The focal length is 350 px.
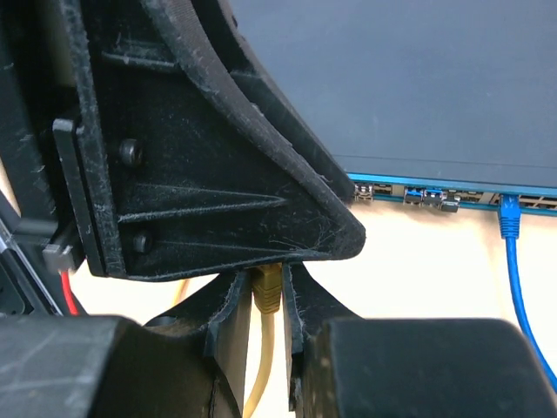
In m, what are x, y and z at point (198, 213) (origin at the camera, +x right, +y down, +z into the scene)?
(-0.023, 0.001, 0.097)

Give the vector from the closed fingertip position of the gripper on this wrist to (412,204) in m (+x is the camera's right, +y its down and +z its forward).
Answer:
(0.117, -0.025, 0.140)

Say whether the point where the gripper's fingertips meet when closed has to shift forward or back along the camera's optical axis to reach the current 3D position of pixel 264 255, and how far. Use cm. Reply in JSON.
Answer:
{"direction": "back", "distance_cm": 3.6}

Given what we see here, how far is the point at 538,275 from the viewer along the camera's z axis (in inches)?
9.97

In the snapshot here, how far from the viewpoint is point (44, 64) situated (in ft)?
0.242

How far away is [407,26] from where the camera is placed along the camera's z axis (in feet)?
1.075

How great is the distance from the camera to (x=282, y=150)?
9.1 centimetres

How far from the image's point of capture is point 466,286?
26.4cm

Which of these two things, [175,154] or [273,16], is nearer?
[175,154]

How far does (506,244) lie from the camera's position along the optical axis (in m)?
0.246

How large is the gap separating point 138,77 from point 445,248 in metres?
0.271

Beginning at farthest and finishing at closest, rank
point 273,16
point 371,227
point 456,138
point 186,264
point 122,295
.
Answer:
point 273,16 > point 122,295 > point 371,227 > point 456,138 > point 186,264

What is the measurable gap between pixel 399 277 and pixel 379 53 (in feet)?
0.684

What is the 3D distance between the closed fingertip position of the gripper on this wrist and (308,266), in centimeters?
16.4

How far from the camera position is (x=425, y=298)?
0.269 metres

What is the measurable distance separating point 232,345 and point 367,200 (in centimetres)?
25.4

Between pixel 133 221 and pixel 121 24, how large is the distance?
0.049m

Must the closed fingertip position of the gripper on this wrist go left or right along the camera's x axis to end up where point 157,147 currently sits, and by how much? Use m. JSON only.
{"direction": "left", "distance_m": 0.025}

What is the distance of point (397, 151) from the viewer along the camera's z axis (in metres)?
0.280

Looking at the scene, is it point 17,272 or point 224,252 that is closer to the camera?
point 224,252

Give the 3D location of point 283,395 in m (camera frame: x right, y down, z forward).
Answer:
(0.002, 0.145, 0.269)

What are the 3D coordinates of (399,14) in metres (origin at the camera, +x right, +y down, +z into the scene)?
(0.118, -0.195, 0.337)

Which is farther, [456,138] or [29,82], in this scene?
[456,138]

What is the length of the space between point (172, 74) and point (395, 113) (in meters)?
0.257

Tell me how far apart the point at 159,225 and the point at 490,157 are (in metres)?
0.252

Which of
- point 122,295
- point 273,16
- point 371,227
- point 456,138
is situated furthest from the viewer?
point 273,16

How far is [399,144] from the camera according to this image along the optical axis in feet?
0.924
